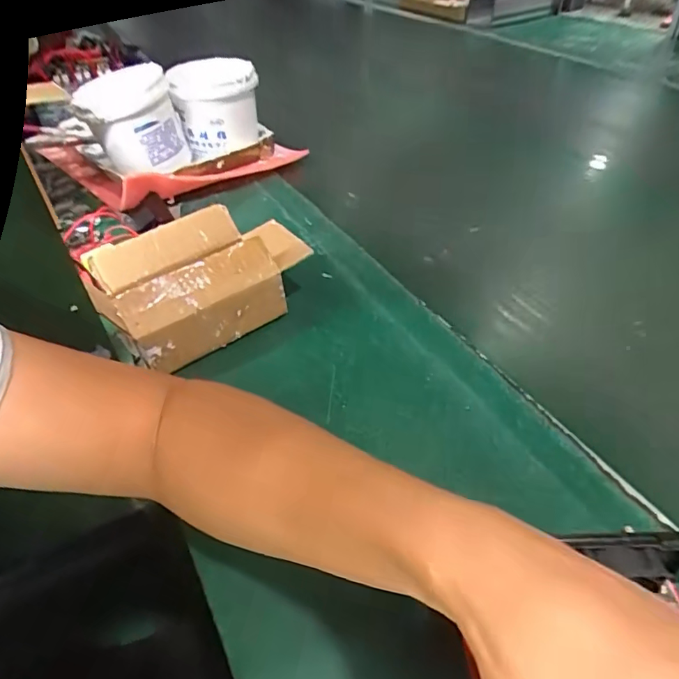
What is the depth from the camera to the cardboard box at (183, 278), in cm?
49.7
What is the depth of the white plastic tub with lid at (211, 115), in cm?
72.1
